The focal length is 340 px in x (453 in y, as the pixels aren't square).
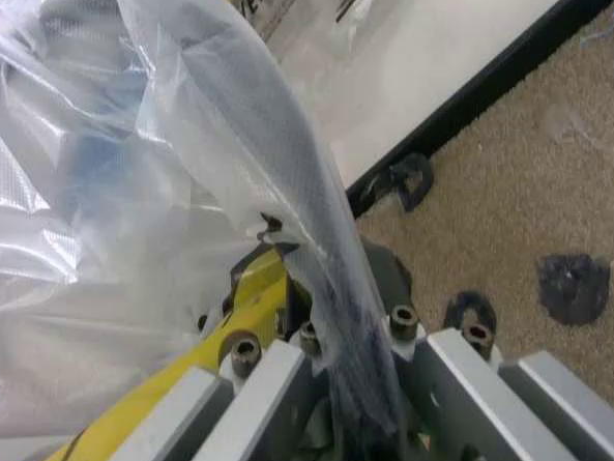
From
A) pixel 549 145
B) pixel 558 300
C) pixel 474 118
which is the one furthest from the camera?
pixel 474 118

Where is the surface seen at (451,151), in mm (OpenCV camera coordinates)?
(213, -87, 502)

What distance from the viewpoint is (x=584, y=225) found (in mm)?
375

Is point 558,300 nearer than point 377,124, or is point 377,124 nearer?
point 558,300

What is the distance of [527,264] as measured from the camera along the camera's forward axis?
39.5cm

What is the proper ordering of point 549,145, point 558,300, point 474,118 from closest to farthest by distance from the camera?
point 558,300, point 549,145, point 474,118

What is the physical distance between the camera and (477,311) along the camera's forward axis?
1.332 ft

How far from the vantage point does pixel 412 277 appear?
0.47 meters

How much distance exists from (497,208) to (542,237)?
0.189ft

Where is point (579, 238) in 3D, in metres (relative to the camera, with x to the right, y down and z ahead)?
(0.297, 0.007, 0.374)

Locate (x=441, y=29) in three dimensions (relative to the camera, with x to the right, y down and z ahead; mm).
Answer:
(172, -193, 437)

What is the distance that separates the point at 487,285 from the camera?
0.41 meters

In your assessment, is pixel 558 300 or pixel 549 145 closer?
pixel 558 300

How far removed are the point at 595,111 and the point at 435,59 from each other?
0.621 ft

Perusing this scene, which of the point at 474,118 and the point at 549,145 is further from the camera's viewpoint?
the point at 474,118

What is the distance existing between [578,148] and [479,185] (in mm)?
107

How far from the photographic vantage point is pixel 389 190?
1.740ft

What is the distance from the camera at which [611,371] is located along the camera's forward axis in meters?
0.32

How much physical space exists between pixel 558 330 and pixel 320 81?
0.33 metres

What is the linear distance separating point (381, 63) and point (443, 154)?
14.9cm

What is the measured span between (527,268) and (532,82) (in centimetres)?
20.4

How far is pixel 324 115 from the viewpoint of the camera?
1.476 ft

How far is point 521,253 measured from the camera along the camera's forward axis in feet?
1.32
